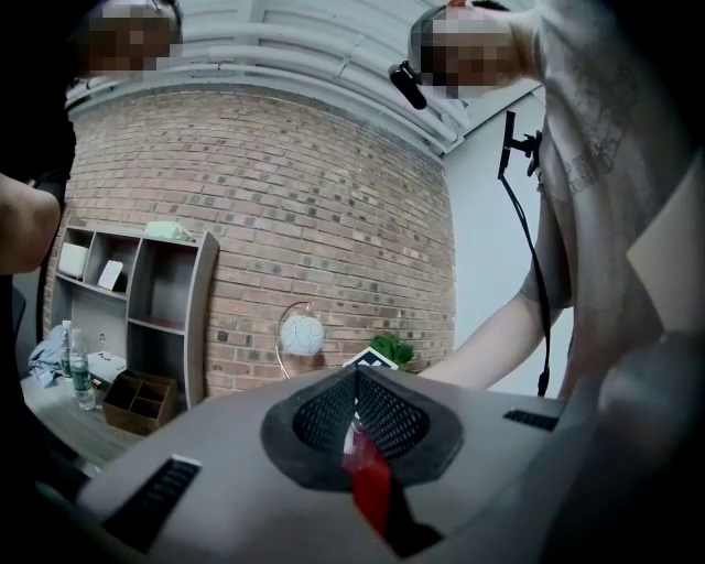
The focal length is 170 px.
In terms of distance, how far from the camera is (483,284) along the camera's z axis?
94.5 cm

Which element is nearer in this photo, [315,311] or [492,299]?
[315,311]

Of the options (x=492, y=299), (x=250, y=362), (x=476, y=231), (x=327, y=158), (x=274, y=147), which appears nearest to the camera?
(x=250, y=362)

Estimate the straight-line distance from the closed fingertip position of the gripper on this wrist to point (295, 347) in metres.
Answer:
0.390

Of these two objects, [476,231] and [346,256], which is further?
[476,231]

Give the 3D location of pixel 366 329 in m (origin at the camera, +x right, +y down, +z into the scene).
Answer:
(0.068, 0.229, 0.775)

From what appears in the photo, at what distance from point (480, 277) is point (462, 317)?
0.313 meters

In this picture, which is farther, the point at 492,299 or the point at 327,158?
the point at 492,299

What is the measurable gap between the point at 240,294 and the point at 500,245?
4.830 ft

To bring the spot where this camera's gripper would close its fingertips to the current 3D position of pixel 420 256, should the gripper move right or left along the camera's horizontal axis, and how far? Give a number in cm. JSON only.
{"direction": "right", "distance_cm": 41.8}

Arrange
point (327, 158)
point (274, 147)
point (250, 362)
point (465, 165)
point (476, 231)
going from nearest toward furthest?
point (250, 362) → point (274, 147) → point (327, 158) → point (476, 231) → point (465, 165)

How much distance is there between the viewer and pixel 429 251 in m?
1.026

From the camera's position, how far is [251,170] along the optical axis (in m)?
0.629

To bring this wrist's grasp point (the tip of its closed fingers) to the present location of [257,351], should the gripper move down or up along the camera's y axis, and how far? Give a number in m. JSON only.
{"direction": "down", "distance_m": 0.222}

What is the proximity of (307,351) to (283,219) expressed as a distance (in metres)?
0.557

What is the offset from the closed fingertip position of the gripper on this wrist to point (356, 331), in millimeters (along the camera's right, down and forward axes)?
(12, 175, 645)

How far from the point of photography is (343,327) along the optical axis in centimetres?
73.1

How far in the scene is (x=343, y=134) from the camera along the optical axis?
87.2cm

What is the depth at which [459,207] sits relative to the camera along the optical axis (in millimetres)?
1162

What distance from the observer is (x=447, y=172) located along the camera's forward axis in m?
1.286

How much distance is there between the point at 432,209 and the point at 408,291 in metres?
0.687

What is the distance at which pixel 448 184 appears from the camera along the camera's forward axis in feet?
4.162

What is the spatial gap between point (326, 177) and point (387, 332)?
0.869 metres

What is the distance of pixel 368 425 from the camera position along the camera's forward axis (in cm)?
8.7

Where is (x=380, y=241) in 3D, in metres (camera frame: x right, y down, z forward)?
(0.154, -0.219, 0.870)

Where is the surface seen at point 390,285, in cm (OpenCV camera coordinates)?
(20.4, 1.9, 86.2)

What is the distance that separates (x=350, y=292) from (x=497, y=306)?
92.4 cm
